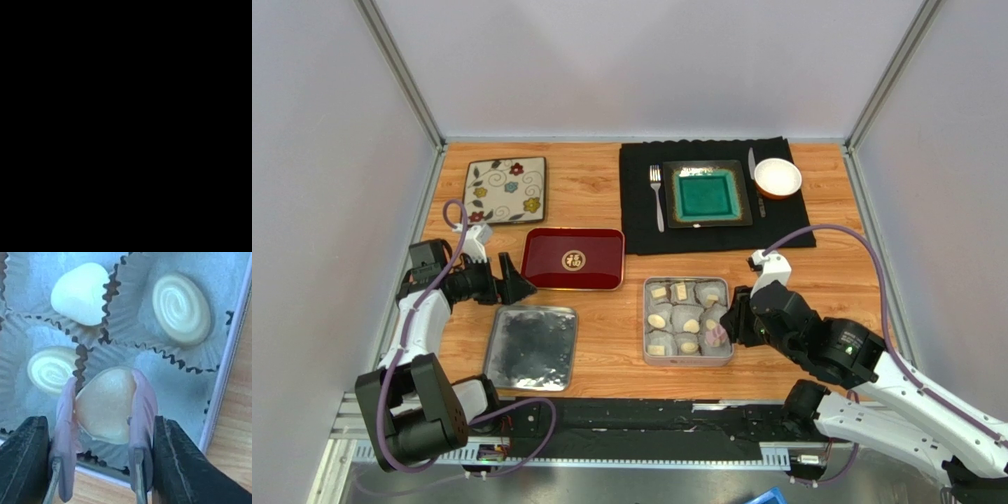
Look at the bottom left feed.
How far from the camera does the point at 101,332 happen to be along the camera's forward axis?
27.4cm

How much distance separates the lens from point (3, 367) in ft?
0.929

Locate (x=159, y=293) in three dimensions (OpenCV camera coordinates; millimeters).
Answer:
(16, -40, 263)

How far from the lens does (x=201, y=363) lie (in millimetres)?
259

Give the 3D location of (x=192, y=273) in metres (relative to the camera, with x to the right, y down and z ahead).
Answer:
(0.031, -0.049, 0.258)

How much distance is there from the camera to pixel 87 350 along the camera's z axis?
275 millimetres

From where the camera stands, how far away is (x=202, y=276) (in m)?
0.257

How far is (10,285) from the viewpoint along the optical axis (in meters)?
0.284

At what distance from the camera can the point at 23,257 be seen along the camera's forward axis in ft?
0.927

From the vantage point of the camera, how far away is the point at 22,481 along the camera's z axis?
3.86 inches

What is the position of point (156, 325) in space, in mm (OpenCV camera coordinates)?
(14, -26, 266)

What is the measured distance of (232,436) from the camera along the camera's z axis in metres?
0.292
